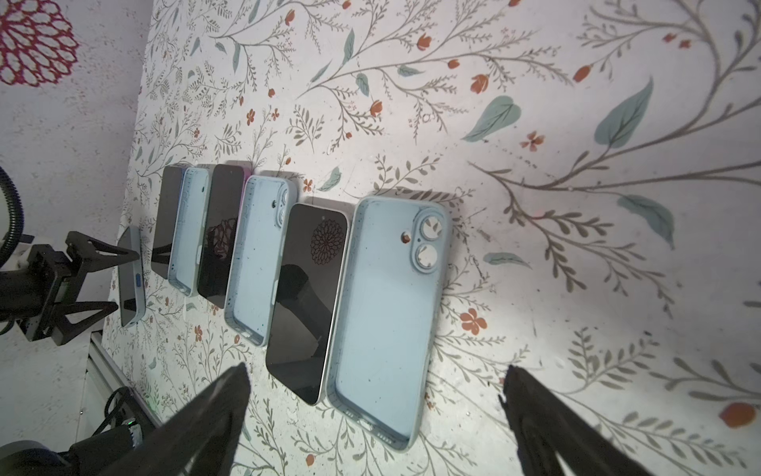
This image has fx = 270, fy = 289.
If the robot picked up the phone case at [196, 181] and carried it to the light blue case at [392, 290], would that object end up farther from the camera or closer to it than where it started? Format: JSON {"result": "closer"}
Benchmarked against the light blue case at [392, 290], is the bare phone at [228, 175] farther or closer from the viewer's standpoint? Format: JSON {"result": "farther"}
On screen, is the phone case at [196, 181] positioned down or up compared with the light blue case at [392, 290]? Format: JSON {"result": "up"}
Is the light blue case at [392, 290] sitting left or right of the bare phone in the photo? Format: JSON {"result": "right"}
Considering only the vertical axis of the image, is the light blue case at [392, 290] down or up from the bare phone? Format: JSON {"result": "down"}
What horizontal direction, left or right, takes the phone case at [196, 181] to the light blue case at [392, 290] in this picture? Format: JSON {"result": "right"}
